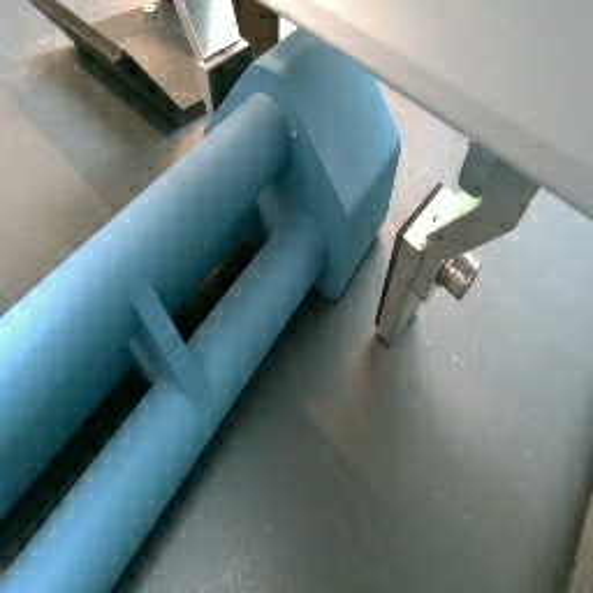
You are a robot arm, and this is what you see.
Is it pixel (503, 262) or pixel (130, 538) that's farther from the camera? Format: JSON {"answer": "pixel (503, 262)"}
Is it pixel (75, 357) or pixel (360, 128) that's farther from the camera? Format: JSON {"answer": "pixel (360, 128)"}
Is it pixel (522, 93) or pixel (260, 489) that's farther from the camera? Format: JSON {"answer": "pixel (260, 489)"}
